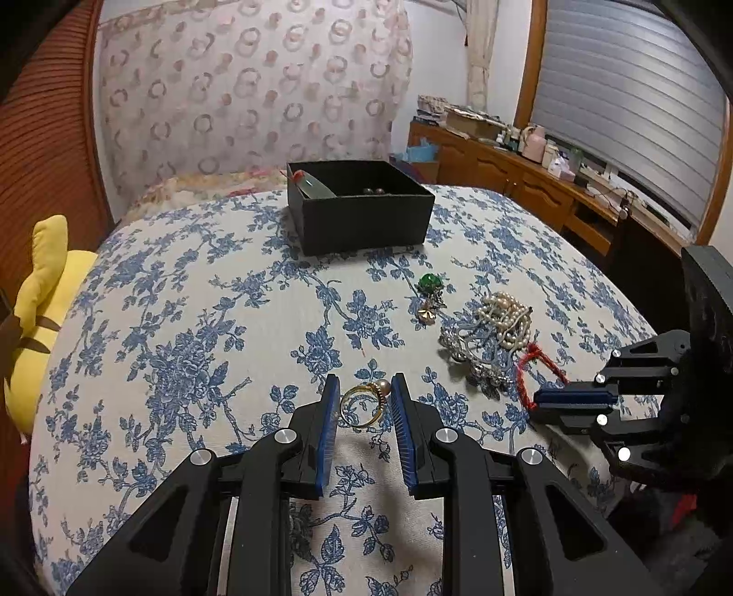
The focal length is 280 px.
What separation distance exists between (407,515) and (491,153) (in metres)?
1.79

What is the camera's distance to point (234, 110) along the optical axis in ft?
4.57

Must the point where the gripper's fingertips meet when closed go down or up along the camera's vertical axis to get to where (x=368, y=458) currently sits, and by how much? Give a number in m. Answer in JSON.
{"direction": "down", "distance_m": 0.041}

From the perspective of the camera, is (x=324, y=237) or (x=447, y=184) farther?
(x=447, y=184)

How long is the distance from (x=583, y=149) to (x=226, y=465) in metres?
2.05

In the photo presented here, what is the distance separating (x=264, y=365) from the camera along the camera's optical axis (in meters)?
0.17

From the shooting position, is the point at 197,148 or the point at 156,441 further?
the point at 197,148

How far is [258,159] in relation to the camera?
172.5cm

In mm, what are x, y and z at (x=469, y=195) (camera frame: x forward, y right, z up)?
(443, 181, 204)

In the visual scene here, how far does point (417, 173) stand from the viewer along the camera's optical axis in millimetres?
1371

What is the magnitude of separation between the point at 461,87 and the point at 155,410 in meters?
2.61

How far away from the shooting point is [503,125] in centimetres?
143.3

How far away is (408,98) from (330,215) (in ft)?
7.53

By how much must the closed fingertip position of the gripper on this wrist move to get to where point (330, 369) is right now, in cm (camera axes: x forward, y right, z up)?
(4.0, -2.2, 0.0)

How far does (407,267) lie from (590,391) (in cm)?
18.6

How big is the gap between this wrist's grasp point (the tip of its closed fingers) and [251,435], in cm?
6.9

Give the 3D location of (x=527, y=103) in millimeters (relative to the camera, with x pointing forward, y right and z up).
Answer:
(1328, 1135, 1466)

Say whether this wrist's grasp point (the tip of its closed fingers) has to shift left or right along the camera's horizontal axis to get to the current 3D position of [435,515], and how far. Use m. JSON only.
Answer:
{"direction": "right", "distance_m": 0.035}

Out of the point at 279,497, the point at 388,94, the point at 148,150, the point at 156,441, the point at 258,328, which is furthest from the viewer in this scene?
the point at 388,94

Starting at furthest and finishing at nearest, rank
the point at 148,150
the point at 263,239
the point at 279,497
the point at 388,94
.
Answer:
the point at 388,94
the point at 148,150
the point at 263,239
the point at 279,497

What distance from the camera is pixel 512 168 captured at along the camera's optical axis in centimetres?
126.4

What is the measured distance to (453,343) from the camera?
0.609ft

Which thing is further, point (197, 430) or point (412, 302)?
point (412, 302)

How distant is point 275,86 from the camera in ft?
4.57

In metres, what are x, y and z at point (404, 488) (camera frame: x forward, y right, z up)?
(0.122, 0.019, -0.089)

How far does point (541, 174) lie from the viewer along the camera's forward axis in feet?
3.67

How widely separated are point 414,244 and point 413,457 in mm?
242
